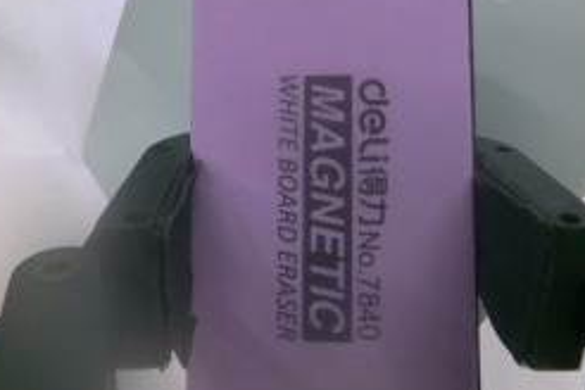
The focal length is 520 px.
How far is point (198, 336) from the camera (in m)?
0.088
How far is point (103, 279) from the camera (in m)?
0.072
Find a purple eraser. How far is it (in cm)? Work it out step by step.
Location: (334, 288)
Edges: (203, 162), (469, 162)
Size in pixels = 469 - 203 = 266 px
Real size ≈ 4.4 cm
Distance from the camera = focal length * real size / size in pixels = 520 * 4.4 / 266 = 8.6 cm
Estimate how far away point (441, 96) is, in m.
0.085
